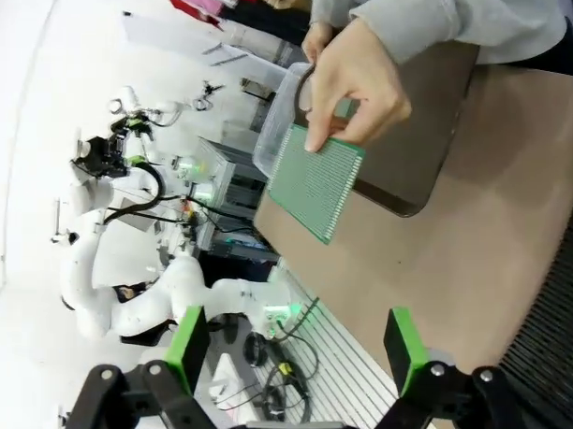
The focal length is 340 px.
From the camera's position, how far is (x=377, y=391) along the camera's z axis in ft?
2.316

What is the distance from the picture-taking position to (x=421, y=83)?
1.389ft

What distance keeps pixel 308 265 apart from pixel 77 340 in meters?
2.888

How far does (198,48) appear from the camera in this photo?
1.824 meters

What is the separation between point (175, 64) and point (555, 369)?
10.281 ft

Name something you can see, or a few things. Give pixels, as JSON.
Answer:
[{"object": "PCB", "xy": [315, 185]}]

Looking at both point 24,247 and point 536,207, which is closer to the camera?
point 536,207

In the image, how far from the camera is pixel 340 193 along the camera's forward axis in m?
0.282

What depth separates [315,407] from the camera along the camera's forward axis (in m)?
0.868

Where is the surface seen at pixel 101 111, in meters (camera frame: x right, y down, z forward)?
(-1.624, -0.909, 2.546)

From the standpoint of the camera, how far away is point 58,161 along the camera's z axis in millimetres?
2499

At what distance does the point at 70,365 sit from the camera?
2.299 metres

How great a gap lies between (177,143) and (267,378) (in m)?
2.445

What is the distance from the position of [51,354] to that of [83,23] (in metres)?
2.912

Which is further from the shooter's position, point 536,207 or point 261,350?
point 261,350

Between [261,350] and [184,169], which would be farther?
[184,169]

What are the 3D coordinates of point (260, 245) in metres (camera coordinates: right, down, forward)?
(-0.187, 0.224, 2.429)

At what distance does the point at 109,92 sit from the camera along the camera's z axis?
2.516 meters
